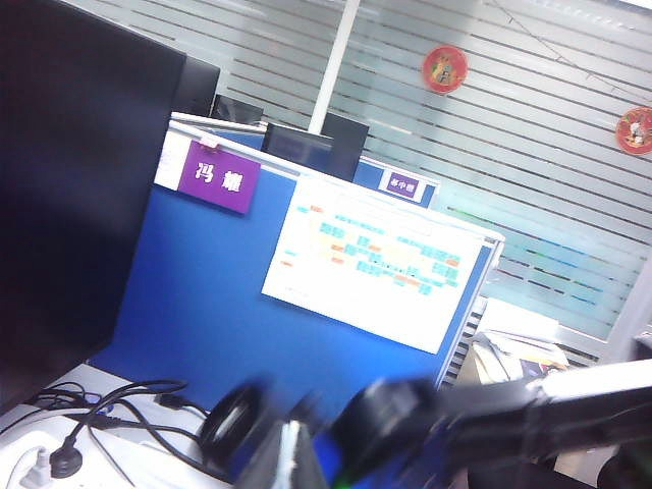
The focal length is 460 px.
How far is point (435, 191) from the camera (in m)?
1.60
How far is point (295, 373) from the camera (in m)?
0.72
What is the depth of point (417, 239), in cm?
65.6
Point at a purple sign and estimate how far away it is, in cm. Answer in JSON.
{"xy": [220, 177], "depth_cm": 66.9}
